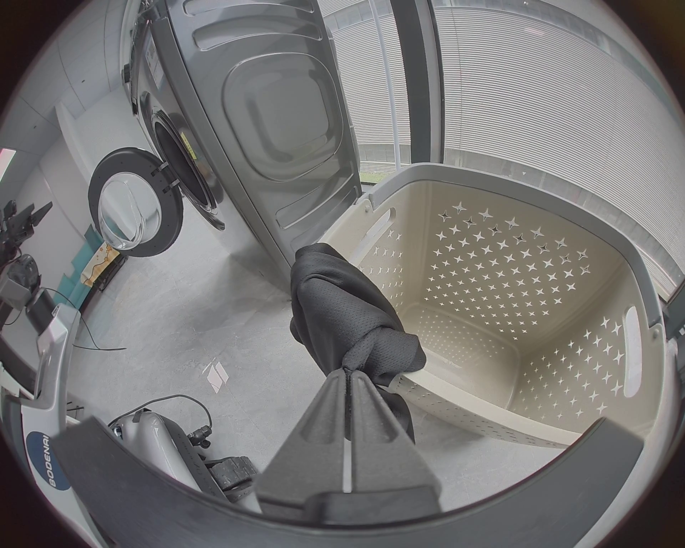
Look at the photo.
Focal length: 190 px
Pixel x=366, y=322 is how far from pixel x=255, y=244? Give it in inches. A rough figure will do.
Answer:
Somewhere around 15 inches.
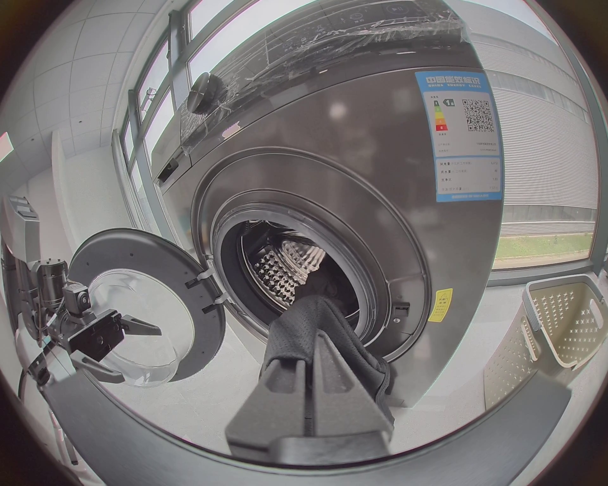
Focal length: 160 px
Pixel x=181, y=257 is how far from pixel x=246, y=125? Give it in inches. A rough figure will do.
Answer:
Somewhere around 12 inches.
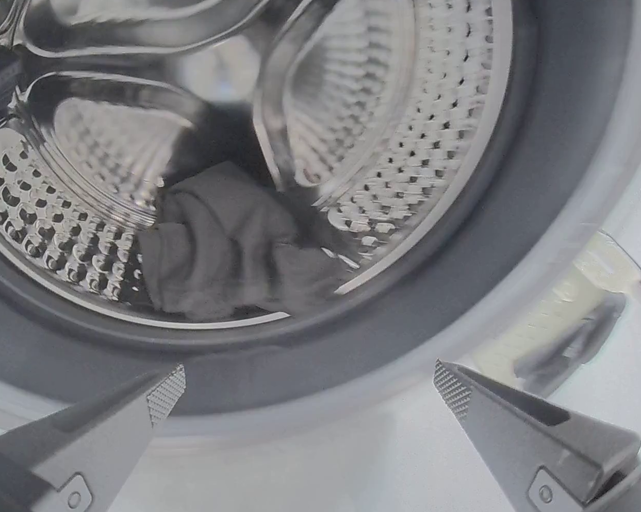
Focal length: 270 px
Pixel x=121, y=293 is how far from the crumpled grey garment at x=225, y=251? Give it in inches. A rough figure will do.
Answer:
Somewhere around 3 inches.
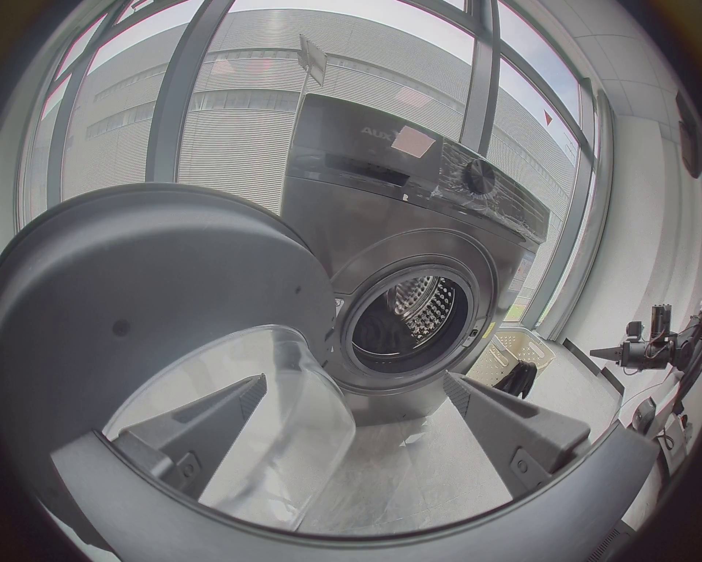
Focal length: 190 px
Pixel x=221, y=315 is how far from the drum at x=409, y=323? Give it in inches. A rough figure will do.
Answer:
Somewhere around 23 inches.
